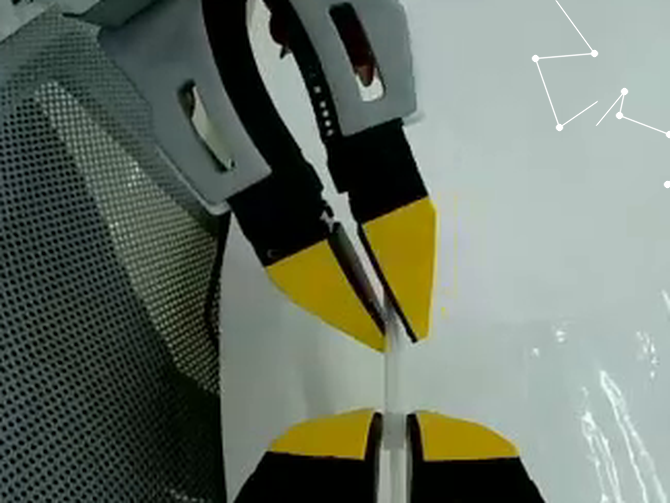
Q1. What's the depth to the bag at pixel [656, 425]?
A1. I'd estimate 6 inches.

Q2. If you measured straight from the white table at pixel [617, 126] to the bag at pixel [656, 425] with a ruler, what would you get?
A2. I'd say 10 inches.

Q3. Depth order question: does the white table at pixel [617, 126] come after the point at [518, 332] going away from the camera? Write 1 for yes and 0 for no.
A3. 1

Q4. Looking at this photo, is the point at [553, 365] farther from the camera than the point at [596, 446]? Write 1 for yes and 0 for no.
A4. 1

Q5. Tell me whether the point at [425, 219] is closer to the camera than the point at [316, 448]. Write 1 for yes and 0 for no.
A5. 0

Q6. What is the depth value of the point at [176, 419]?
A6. Depth: 8 inches.

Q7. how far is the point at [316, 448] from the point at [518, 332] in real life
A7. It comes to 6 inches.

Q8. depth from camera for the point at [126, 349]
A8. About 8 inches from the camera.

